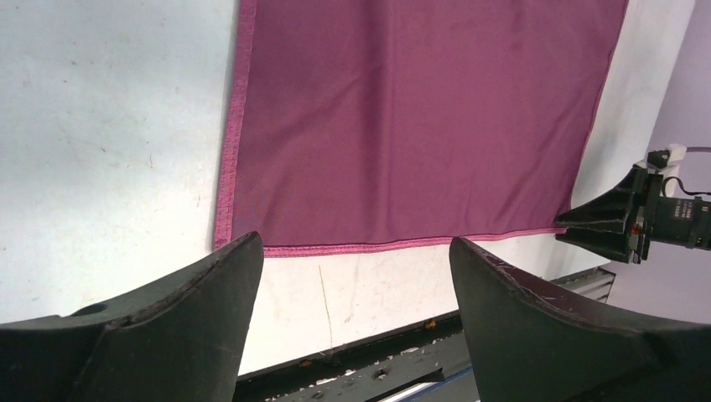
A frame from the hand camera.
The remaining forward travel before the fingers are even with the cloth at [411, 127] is 13.8 centimetres.
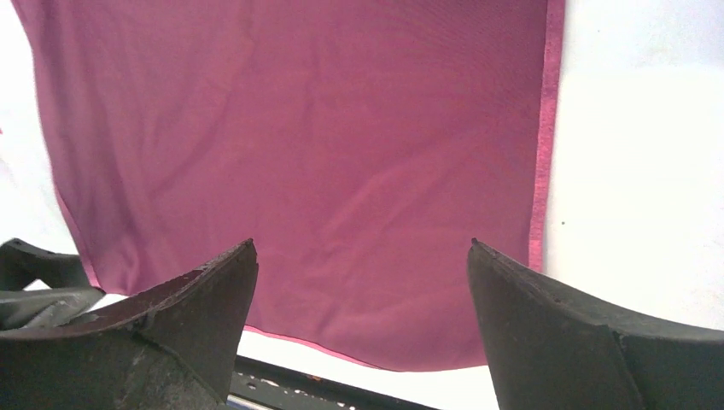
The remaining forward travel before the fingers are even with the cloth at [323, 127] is 12.5 centimetres.
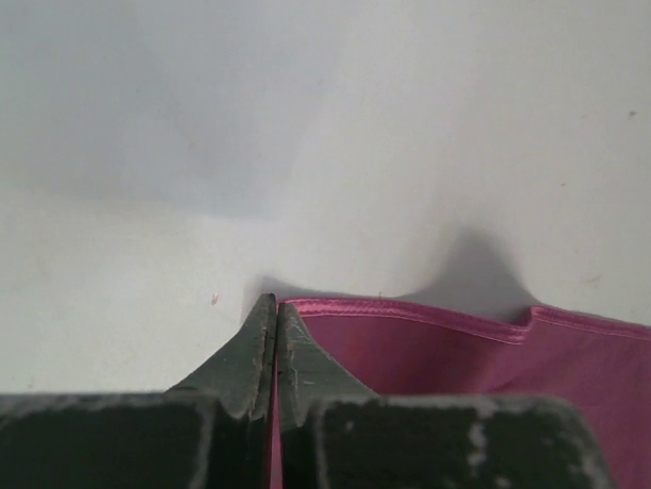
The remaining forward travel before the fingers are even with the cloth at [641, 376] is 4.8 centimetres.
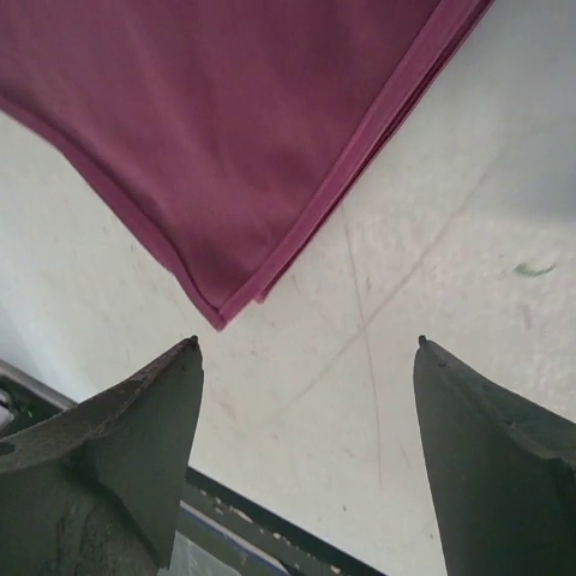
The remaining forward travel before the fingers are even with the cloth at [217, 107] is 9.7 centimetres.
